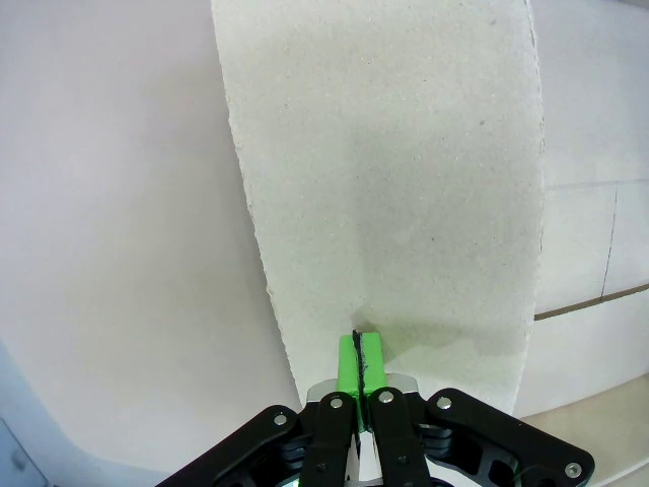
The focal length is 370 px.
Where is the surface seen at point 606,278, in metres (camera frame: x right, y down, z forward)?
(0.220, 0.023, 0.222)

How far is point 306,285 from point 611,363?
0.31m

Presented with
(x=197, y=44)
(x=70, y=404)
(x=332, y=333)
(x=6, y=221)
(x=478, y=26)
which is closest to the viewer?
(x=478, y=26)

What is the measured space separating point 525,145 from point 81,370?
39.9cm

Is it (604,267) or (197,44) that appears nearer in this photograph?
(197,44)

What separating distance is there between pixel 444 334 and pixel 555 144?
147 mm

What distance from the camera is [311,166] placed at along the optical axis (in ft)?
0.40

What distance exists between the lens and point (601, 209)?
0.20 metres

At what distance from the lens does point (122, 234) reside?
237 mm

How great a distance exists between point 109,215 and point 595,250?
35.1 centimetres

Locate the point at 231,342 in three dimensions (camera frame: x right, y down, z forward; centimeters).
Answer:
(-6.7, 7.1, 26.5)

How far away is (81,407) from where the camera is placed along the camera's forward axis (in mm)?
329

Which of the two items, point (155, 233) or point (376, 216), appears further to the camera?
point (155, 233)

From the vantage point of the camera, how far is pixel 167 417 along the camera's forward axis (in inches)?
12.31

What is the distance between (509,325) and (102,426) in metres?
0.43

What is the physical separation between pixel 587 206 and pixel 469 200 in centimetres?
16.1

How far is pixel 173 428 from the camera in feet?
1.05

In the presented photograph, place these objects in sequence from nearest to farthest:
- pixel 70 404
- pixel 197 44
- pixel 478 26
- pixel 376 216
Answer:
pixel 478 26 → pixel 376 216 → pixel 197 44 → pixel 70 404

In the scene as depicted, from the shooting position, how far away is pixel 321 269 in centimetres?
13.8

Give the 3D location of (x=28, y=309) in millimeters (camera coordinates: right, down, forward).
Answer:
(-290, 61, 279)

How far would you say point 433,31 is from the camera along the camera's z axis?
9.4cm

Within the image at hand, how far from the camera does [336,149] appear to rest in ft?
0.39

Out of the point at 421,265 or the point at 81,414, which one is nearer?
the point at 421,265
